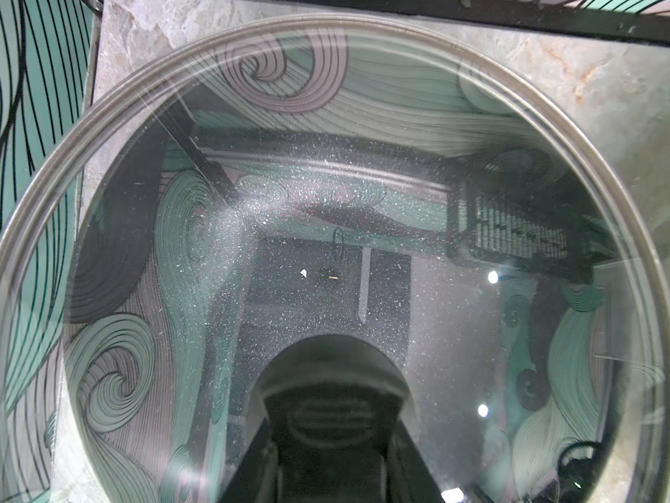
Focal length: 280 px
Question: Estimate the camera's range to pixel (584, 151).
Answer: Looks like 12.7 cm.

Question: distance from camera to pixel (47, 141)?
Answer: That's 26.9 cm.

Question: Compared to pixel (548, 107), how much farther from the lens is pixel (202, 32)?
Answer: Close to 13.0 cm.

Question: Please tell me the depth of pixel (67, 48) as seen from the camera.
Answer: Roughly 27.4 cm from the viewpoint.

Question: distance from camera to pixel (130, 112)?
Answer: Around 13.2 cm.

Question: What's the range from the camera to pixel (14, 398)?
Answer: Roughly 27.9 cm from the viewpoint.

